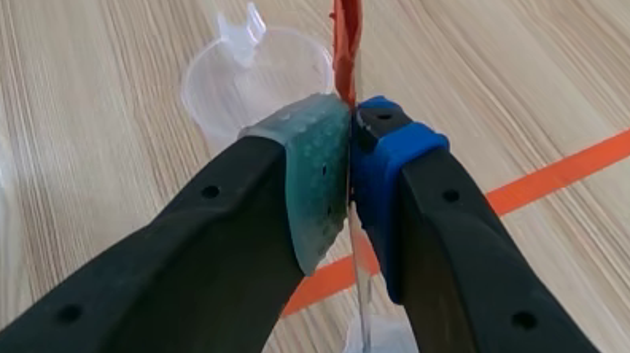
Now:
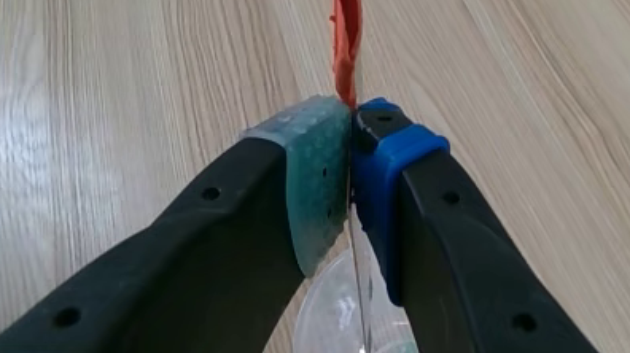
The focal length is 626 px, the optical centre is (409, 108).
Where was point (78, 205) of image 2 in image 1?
[22, 77]
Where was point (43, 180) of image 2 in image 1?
out of view
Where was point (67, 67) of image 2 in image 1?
out of view
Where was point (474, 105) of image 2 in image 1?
out of view
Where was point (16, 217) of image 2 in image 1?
out of view
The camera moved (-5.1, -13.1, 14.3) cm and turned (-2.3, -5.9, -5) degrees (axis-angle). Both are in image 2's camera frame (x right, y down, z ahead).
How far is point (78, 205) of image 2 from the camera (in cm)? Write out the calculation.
In image 1: (22, 77)
Lens distortion: too large to triangulate
Depth: about 38.4 cm
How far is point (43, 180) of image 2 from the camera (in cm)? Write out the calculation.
In image 1: out of view, so can't triangulate
Depth: about 39.5 cm
